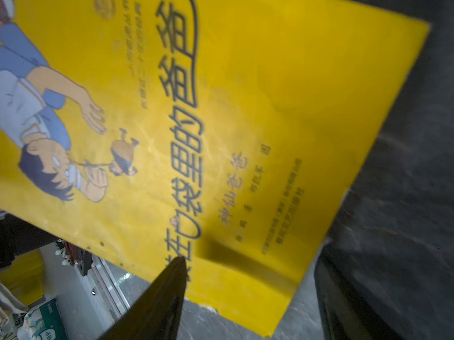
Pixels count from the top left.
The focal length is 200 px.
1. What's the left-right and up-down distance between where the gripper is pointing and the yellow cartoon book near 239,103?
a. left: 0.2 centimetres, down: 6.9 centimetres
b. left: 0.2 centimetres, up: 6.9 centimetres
b. left: 0.2 centimetres, up: 6.9 centimetres
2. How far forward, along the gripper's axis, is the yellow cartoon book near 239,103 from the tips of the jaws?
1.1 centimetres
